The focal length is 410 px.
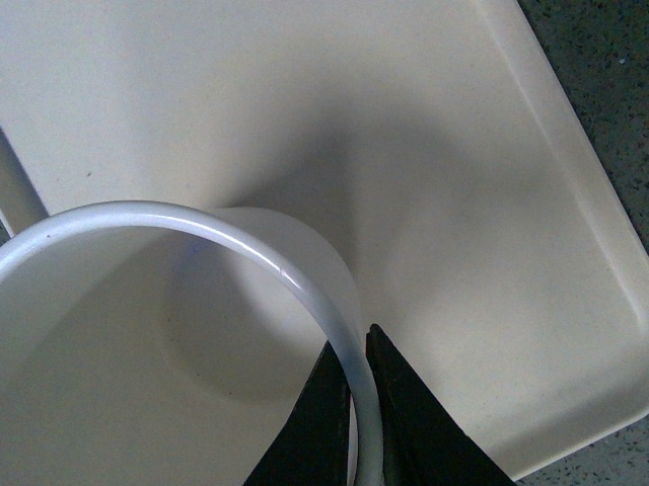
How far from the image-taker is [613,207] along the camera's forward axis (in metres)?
0.17

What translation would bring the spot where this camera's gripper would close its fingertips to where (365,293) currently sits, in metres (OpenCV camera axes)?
(0.009, -0.003, 0.071)

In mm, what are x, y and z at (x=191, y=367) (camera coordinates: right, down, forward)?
(-54, 48, 162)

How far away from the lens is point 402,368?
81 mm

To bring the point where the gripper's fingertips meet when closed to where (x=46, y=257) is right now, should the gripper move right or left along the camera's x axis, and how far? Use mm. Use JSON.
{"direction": "left", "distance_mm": 64}

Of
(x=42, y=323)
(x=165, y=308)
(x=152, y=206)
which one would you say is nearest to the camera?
(x=152, y=206)

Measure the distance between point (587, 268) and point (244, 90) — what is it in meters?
0.17

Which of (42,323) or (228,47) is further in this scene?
(228,47)

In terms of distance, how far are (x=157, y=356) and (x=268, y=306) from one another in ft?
0.15

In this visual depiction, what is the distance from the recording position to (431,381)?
17.3 cm

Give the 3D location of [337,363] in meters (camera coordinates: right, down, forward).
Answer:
(0.002, 0.023, 0.081)

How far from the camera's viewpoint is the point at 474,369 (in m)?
0.17

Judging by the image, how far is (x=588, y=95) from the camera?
0.17 meters

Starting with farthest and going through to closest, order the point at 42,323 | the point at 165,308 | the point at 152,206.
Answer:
the point at 165,308 > the point at 42,323 > the point at 152,206

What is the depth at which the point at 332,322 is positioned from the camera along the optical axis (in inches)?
2.96

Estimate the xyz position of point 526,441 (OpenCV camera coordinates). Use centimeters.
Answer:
(8.7, 8.4, 17.2)

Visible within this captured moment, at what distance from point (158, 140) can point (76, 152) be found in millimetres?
35

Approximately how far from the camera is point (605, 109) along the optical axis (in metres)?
0.17

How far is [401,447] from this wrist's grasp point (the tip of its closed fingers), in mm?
34

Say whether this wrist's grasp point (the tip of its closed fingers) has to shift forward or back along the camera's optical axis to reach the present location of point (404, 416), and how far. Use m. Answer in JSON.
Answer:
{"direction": "back", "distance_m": 0.030}

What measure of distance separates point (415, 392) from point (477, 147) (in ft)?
0.42

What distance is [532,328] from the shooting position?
0.569 ft

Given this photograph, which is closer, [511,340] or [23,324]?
[23,324]

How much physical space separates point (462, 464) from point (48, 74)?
20.3 cm

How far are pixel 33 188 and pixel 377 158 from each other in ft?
0.48

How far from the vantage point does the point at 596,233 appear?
0.17 metres

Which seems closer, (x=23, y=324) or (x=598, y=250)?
(x=23, y=324)
